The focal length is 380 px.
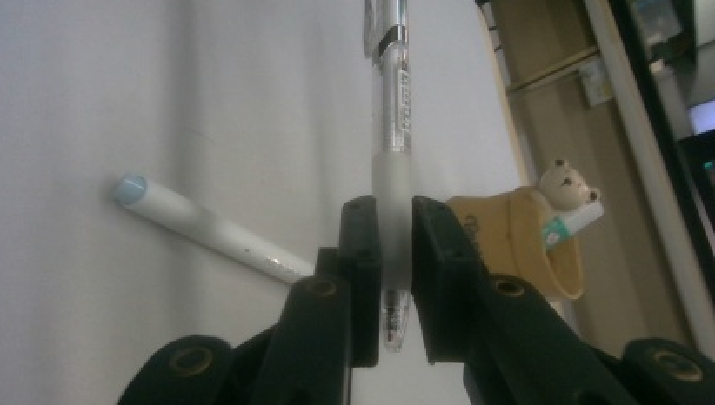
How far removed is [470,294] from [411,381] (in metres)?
0.176

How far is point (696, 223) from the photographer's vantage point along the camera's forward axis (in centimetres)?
113.7

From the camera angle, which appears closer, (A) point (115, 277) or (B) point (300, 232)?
(A) point (115, 277)

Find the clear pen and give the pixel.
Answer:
[392, 105]

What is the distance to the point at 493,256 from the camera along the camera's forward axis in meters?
0.238

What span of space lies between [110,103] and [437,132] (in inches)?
9.73

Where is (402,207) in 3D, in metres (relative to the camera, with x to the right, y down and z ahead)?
(0.011, 0.001, 0.089)

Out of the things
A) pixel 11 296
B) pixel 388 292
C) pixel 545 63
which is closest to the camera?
pixel 388 292

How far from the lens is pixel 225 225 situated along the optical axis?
150 millimetres

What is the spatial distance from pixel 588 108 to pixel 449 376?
5.069ft

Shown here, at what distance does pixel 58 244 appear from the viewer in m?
0.119

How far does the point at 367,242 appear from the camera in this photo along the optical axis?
7.8cm

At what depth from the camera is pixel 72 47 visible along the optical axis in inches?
5.37

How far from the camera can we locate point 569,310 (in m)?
1.535

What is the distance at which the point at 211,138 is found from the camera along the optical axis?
16.8 cm

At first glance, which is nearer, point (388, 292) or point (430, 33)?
point (388, 292)

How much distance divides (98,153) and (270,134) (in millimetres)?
78

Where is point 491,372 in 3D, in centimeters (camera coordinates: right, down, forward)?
(2.2, 2.8, 6.3)
